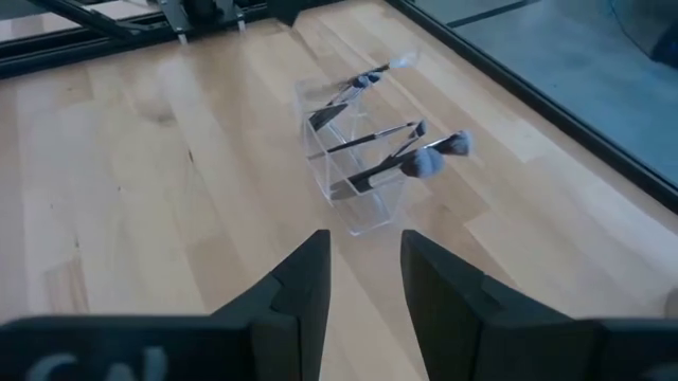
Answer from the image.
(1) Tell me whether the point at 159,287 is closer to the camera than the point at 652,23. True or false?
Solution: true
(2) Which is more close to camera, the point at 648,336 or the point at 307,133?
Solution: point at 648,336
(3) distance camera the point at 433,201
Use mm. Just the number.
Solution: 416
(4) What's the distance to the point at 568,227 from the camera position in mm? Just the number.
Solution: 401
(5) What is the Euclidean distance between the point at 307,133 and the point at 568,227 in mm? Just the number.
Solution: 343
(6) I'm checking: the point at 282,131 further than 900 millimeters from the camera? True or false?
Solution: false
